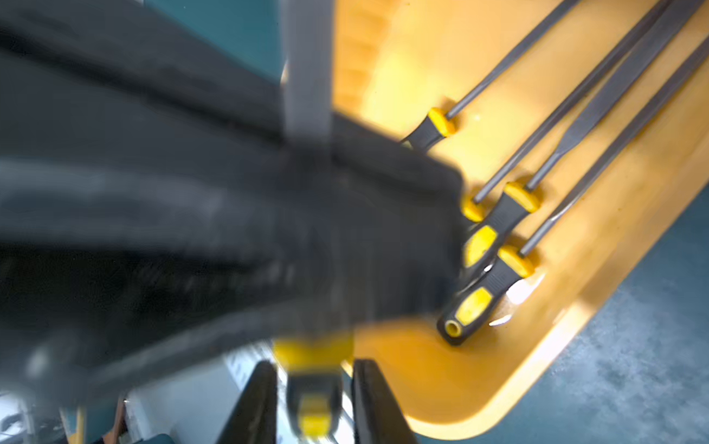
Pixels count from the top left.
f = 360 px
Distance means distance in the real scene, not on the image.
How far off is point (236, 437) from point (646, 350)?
17.3 cm
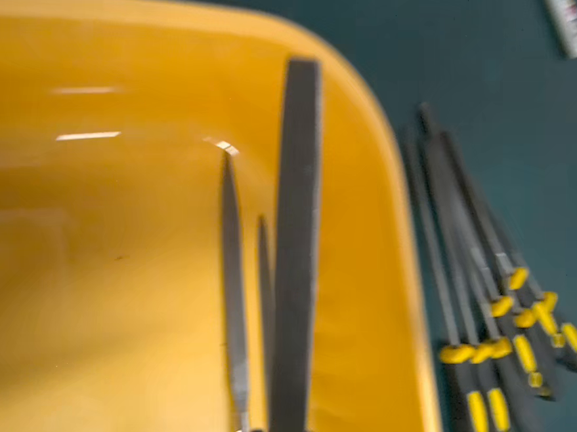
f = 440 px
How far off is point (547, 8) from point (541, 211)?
14.3 cm
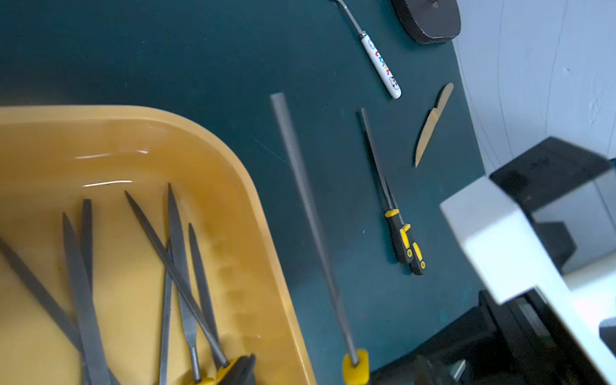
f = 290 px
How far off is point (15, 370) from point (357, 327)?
22.0 cm
